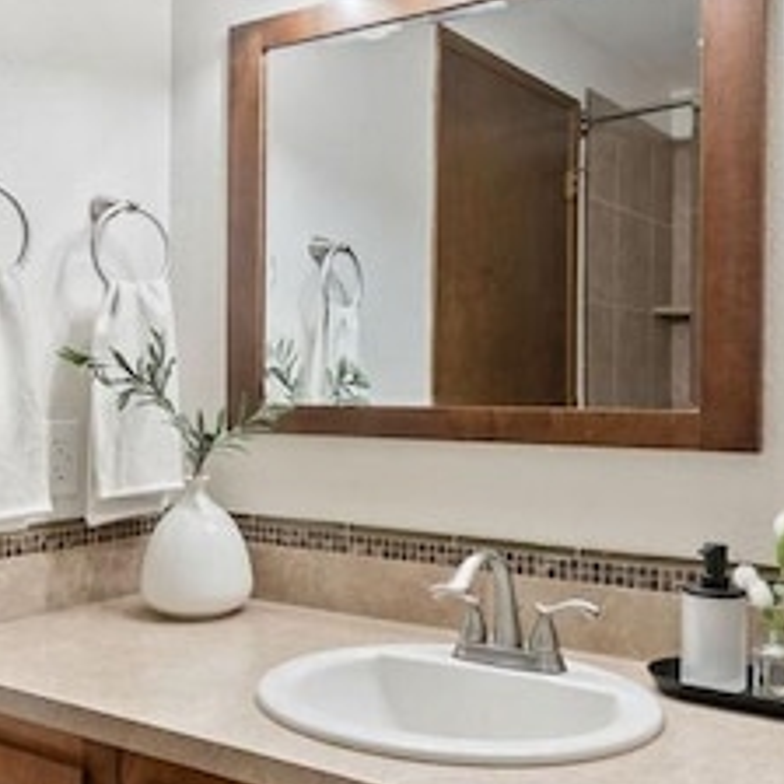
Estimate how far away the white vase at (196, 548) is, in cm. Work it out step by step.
Edges: (197, 476), (196, 620)
Actual size: about 22.3 cm
Apparent size = sqrt((197 - 196)^2 + (620 - 476)^2) = 144 px
Focal length: about 1100 px
Distance from the camera = focal length * actual size / apparent size = 1100 * 22.3 / 144 = 170.3 cm
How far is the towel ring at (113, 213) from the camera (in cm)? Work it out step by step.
Edges: (107, 196), (107, 284)
Actual size: about 14.8 cm
Apparent size = 284 - 196 = 88 px
Distance from the camera = focal length * actual size / apparent size = 1100 * 14.8 / 88 = 185.0 cm
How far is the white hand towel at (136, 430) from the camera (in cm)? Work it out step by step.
Edges: (135, 281), (134, 515)
Actual size: about 37.9 cm
Apparent size = sqrt((135 - 134)^2 + (515 - 281)^2) = 234 px
Distance from the camera = focal length * actual size / apparent size = 1100 * 37.9 / 234 = 178.2 cm
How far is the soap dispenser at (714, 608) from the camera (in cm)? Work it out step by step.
Edges: (715, 542), (715, 691)
Actual size: about 17.7 cm
Apparent size = 691 - 542 = 149 px
Distance from the camera = focal length * actual size / apparent size = 1100 * 17.7 / 149 = 130.7 cm
